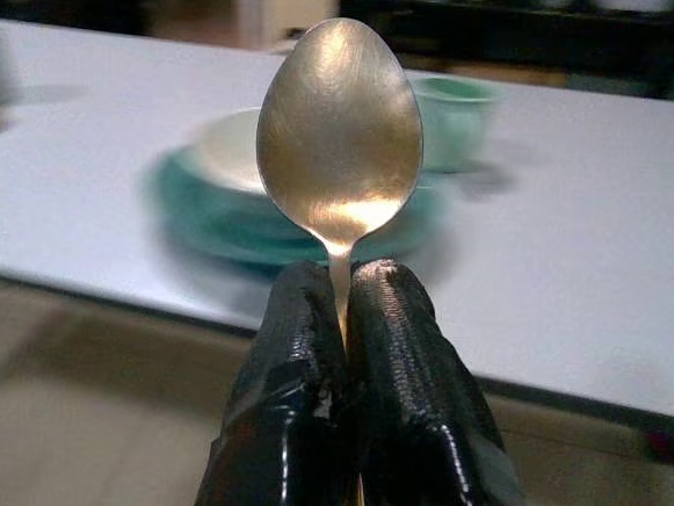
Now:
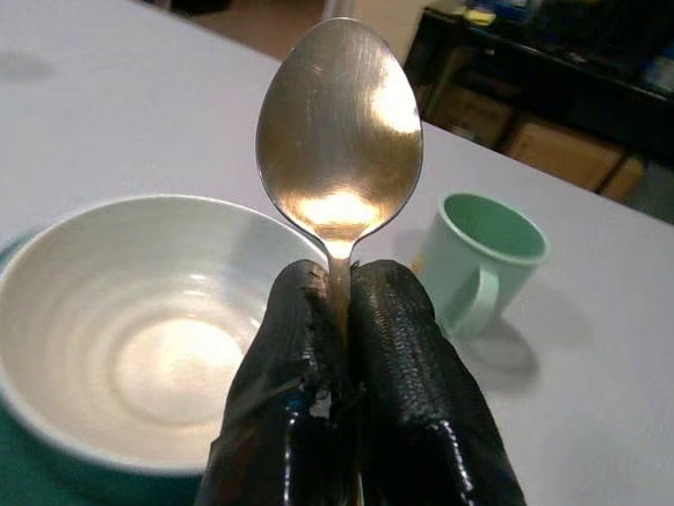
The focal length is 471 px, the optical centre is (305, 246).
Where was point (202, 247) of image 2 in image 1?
hidden
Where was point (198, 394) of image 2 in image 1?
hidden
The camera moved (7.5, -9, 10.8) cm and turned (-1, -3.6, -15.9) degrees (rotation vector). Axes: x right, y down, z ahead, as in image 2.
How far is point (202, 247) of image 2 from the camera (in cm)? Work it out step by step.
Same point in image 1: hidden, so can't triangulate
Depth by eye: about 24.9 cm
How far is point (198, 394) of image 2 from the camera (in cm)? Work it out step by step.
Same point in image 1: hidden, so can't triangulate
Depth by eye: about 22.3 cm
